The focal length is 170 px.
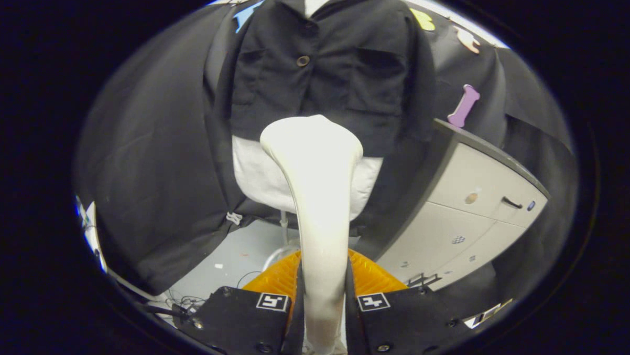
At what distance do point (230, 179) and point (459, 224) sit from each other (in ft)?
4.405

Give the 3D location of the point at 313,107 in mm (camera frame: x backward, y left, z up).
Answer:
(-295, 4, 148)

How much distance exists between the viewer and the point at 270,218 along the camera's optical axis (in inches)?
56.02

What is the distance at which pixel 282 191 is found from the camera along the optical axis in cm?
37.6

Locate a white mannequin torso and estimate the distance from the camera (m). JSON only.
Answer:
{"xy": [260, 176], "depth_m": 0.379}

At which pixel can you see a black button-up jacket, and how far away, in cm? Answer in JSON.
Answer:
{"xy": [323, 71], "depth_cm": 25.5}

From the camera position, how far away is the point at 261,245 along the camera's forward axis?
123.6 centimetres

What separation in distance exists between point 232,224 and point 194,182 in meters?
0.610

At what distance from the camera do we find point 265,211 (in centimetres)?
139.5

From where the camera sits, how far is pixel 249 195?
42.1cm

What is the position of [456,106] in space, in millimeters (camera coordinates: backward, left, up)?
(-577, -709, 438)

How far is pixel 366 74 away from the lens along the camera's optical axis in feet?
0.782

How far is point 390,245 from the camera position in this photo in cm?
40.8

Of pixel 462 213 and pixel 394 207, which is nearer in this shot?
pixel 462 213

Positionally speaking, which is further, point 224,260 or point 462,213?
point 224,260

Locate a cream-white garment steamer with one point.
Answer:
(315, 171)

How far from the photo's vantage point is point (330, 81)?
0.863 feet

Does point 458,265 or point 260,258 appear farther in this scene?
point 260,258

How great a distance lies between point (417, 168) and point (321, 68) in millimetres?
307

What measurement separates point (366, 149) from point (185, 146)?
98.2 cm
